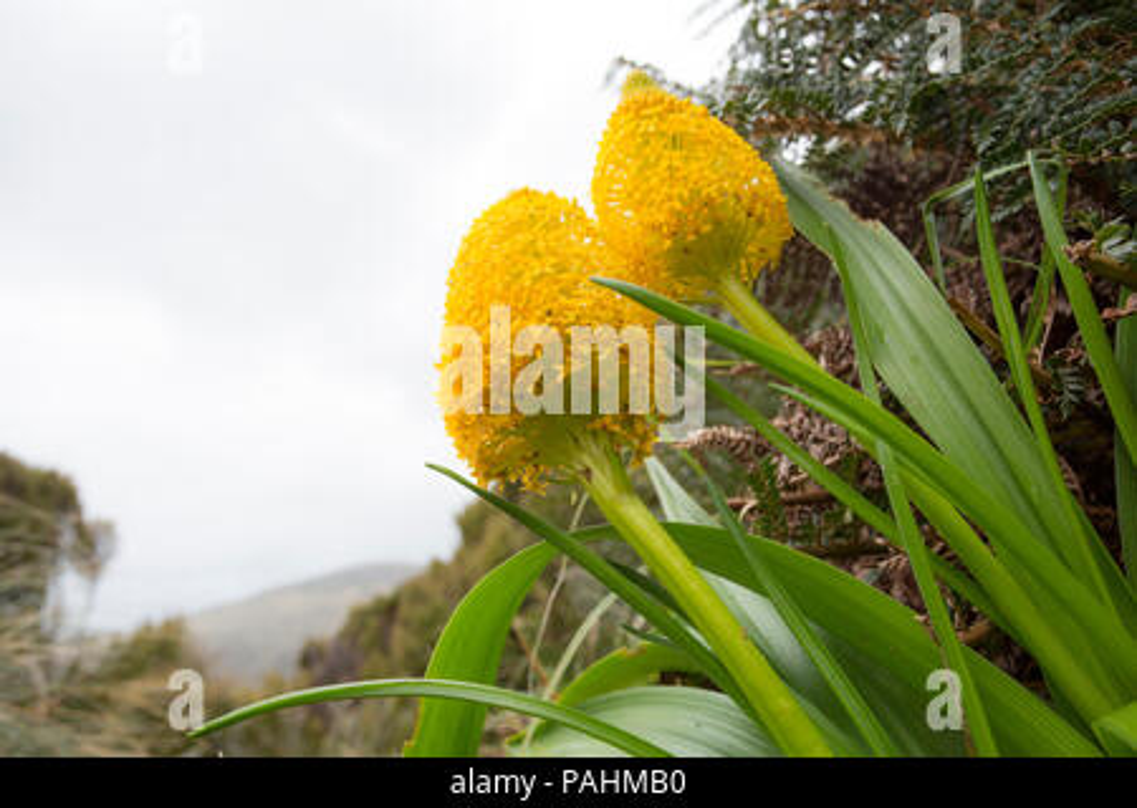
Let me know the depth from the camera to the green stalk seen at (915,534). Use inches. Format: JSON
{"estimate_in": 14.4}
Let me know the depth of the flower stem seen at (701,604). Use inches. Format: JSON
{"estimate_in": 14.0}
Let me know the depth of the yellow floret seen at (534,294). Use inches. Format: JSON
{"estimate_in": 14.4}
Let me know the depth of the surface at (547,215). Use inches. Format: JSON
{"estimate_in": 15.6}
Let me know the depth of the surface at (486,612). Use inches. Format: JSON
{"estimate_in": 18.8}
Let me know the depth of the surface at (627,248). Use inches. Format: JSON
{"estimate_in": 17.0}
